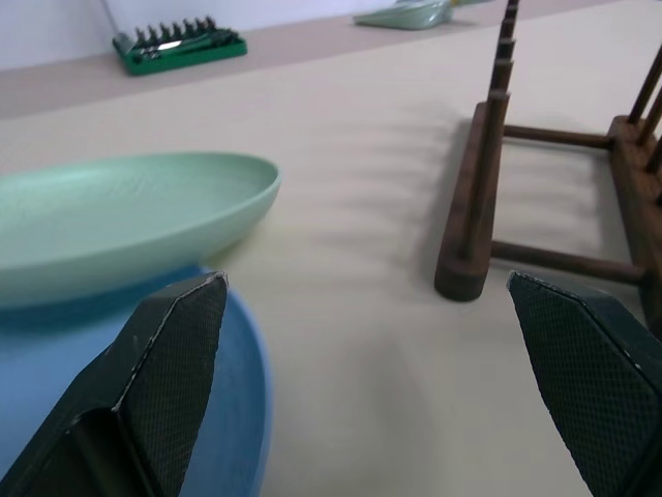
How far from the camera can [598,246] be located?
0.207 metres

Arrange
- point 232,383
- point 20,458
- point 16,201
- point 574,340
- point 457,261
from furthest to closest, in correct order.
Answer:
1. point 16,201
2. point 457,261
3. point 232,383
4. point 574,340
5. point 20,458

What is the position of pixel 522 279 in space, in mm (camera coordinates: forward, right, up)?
(94, 44, -7)

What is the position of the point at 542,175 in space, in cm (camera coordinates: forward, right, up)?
(26.4, 13.8, 4.9)

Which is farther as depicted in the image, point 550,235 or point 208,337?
point 550,235

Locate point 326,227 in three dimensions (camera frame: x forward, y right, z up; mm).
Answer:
(228, -2, 13)

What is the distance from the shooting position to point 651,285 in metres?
0.176

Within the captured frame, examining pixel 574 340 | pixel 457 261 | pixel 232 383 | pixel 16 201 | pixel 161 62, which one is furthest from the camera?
pixel 161 62

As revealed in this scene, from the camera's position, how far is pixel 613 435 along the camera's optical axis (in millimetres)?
64

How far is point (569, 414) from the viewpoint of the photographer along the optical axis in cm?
7.6

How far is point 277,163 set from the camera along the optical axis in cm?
28.9

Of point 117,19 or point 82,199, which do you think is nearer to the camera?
point 82,199

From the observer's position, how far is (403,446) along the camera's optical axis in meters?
0.128

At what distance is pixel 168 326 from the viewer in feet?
0.228

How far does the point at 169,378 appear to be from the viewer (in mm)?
68

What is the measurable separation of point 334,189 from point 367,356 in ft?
0.420

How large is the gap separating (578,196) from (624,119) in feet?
0.314

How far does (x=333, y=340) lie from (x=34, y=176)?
235mm

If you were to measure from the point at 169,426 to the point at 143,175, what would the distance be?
0.840 ft

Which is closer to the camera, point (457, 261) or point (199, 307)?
point (199, 307)

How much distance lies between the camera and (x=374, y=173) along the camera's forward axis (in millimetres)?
273

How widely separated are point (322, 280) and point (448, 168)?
5.28 inches
